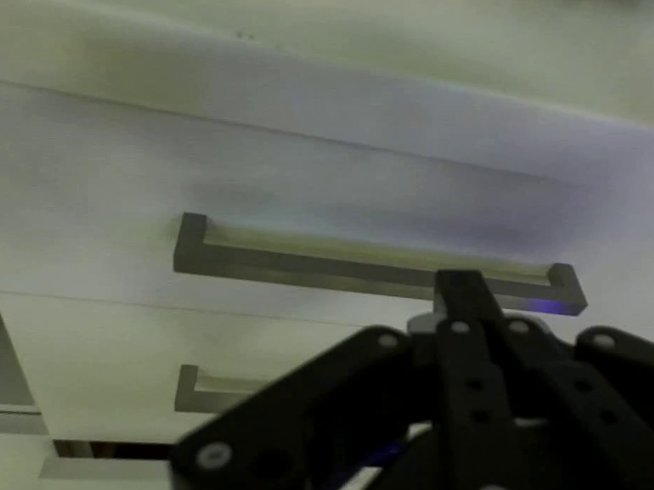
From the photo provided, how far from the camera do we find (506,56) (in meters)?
0.238

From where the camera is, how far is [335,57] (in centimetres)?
20.2

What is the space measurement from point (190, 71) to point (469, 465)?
7.09 inches

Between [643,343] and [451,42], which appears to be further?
[451,42]

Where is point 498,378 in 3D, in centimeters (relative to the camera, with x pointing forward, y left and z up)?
(9.7, -3.3, -2.6)

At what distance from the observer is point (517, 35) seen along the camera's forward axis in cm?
25.9

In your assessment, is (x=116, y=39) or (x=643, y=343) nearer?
(x=643, y=343)

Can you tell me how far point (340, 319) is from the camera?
0.337 meters

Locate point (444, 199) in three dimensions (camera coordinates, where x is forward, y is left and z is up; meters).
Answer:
(0.261, -0.060, 0.023)

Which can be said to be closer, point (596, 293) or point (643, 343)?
point (643, 343)

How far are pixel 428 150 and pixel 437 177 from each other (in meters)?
0.020

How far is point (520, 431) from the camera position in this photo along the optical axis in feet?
0.294

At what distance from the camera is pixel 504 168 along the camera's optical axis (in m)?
0.243

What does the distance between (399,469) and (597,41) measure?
0.924 feet

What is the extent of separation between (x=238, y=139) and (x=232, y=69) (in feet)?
0.117

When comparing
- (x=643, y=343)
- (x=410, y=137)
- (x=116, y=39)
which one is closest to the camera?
(x=643, y=343)

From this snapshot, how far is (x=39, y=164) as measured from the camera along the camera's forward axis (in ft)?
0.796

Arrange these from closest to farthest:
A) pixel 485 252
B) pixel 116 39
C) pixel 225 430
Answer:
pixel 225 430
pixel 116 39
pixel 485 252

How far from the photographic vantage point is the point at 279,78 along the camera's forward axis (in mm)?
207

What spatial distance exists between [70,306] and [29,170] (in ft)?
0.346

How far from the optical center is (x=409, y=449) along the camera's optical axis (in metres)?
0.089

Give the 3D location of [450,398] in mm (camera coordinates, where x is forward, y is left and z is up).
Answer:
(92, -22, -28)

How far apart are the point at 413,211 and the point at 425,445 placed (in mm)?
188
